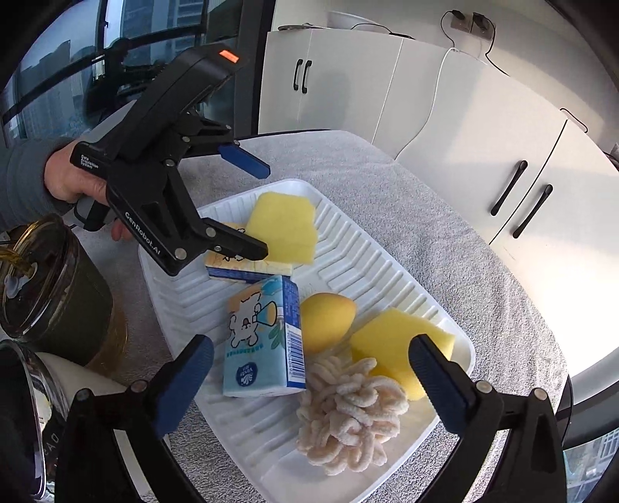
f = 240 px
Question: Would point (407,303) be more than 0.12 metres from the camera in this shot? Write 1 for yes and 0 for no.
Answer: 1

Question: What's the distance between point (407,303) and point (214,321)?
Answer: I get 0.17 metres.

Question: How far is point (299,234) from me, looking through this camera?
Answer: Its depth is about 0.19 metres.

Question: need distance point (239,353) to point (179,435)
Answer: Around 0.09 metres, point to point.

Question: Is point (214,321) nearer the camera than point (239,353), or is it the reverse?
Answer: Going with point (239,353).

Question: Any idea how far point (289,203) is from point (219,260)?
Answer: Approximately 0.08 metres.

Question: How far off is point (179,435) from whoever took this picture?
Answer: Looks like 0.12 metres.

